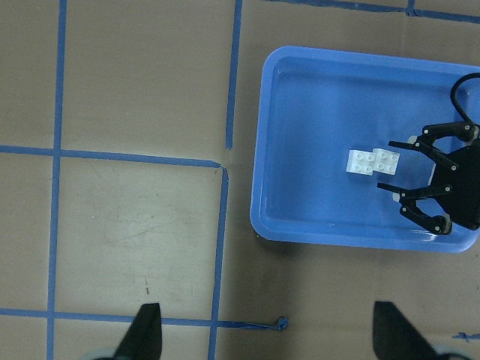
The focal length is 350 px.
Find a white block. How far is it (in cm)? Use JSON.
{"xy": [361, 163], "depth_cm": 49.5}
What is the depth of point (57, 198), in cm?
49.9
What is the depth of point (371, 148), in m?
0.514
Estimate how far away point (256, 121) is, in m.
0.503
